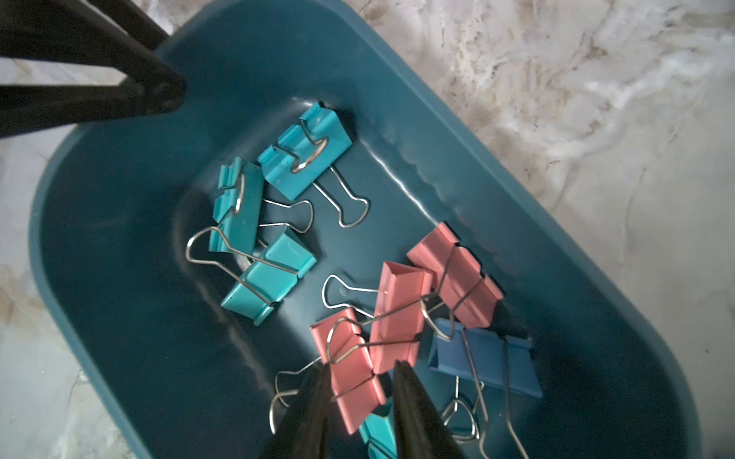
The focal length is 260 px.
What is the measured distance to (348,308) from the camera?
0.488 ft

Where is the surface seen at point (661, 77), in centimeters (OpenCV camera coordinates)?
(18.1, -8.5, 15.5)

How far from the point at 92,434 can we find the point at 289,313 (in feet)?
0.483

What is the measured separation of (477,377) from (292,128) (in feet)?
0.535

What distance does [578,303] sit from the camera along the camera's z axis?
3.86 inches

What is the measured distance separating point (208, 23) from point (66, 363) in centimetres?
21.8

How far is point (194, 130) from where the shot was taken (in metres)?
0.132

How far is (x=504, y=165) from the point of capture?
158 mm

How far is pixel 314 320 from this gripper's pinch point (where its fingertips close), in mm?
67

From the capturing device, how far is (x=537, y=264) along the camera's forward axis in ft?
0.340

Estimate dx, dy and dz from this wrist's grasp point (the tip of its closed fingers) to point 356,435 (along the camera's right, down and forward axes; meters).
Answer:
(-0.004, 0.058, 0.050)

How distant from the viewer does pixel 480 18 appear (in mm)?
167

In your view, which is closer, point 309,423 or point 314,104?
point 309,423

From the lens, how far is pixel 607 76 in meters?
0.158

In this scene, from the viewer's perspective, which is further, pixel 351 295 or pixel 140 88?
pixel 351 295

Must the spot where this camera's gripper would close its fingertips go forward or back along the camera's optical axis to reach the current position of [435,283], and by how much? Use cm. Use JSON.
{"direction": "forward", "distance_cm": 4.4}

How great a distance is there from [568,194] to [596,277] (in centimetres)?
8.7

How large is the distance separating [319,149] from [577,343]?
15.1 cm

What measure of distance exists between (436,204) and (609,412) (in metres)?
0.109

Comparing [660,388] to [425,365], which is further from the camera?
[425,365]

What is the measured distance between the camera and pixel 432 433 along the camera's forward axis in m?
0.062

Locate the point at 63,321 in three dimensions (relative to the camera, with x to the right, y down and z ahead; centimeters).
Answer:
(-11.7, 3.4, 10.1)

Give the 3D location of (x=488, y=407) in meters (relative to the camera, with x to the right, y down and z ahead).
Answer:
(0.070, 0.093, 0.143)

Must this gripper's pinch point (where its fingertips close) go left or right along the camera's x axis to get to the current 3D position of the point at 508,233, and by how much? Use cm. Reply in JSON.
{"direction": "right", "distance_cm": 6.0}

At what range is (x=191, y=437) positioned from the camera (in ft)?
0.360

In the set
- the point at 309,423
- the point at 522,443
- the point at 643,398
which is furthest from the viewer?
the point at 522,443

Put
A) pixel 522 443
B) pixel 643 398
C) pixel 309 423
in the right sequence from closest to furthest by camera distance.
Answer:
1. pixel 309 423
2. pixel 643 398
3. pixel 522 443
